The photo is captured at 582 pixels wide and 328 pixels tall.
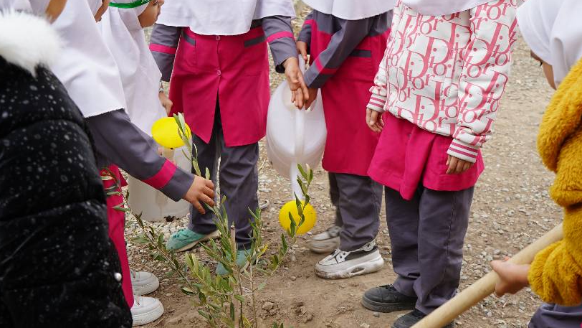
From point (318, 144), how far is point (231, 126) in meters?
0.43

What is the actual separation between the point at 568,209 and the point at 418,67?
1397 mm

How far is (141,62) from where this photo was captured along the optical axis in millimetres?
3219

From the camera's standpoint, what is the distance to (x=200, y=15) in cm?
362

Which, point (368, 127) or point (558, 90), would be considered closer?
point (558, 90)

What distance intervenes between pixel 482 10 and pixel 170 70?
1637 mm

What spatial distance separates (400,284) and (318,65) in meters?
1.03

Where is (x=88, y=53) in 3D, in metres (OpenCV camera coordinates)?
(-0.63, -0.34, 2.45)

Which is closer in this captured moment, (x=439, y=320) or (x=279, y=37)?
(x=439, y=320)

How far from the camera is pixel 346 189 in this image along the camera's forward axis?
371cm

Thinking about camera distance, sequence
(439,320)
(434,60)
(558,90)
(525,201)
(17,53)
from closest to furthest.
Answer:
(17,53) → (558,90) → (439,320) → (434,60) → (525,201)

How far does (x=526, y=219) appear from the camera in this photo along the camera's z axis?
4.44m

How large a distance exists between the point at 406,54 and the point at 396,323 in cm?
111

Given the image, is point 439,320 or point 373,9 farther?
point 373,9

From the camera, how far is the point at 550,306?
9.62ft

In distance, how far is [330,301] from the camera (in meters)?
3.54

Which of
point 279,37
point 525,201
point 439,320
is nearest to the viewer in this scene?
point 439,320

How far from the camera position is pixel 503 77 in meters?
2.83

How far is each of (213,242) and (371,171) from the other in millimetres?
852

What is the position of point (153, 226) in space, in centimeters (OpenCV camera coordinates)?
(-78, 35, 440)

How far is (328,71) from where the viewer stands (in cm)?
351

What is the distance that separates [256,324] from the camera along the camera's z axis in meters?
3.17

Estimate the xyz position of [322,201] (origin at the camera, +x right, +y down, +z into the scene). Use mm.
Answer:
(183, 220, 4604)
